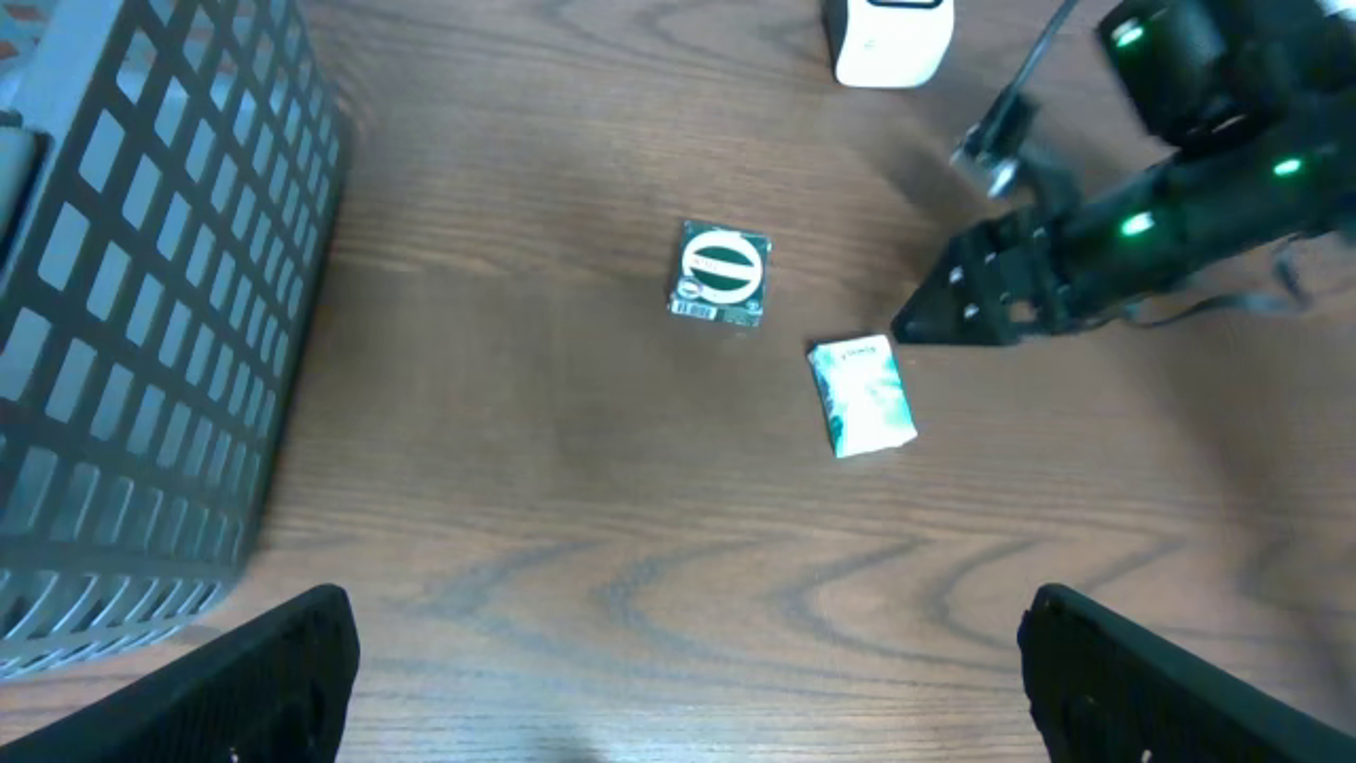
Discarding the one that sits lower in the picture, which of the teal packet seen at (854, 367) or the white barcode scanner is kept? the white barcode scanner
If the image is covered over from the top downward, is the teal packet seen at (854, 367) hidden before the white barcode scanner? no
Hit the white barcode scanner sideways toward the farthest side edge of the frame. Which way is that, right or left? left
